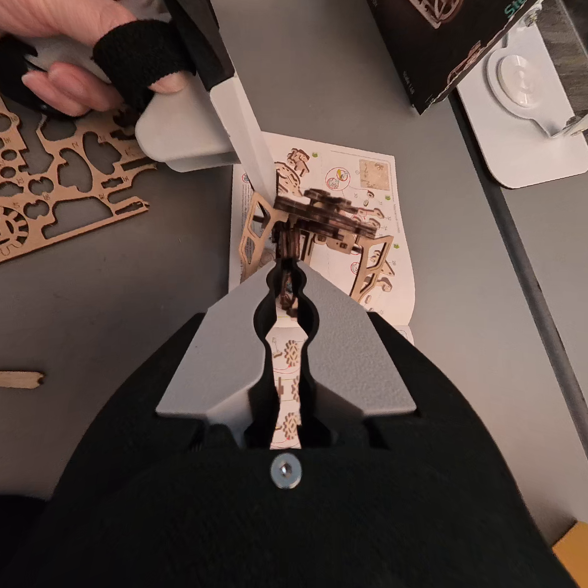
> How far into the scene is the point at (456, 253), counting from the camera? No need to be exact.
That's 24 cm.
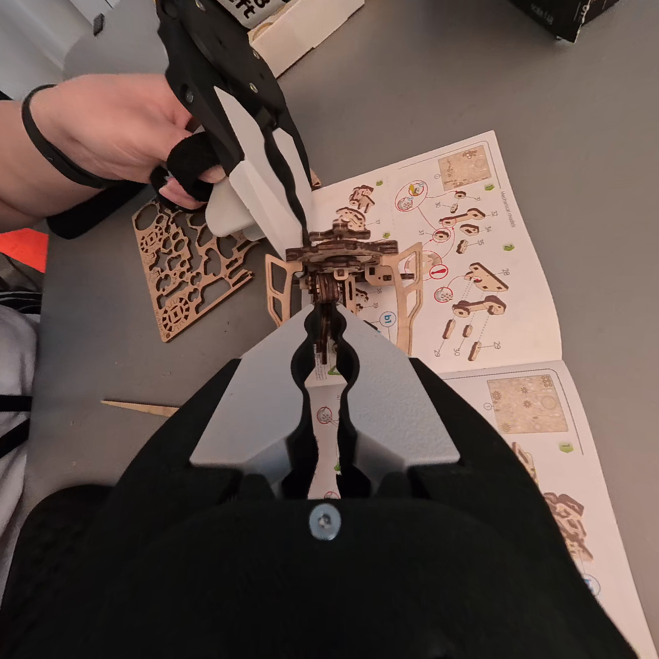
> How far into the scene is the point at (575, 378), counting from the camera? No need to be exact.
That's 13 cm.
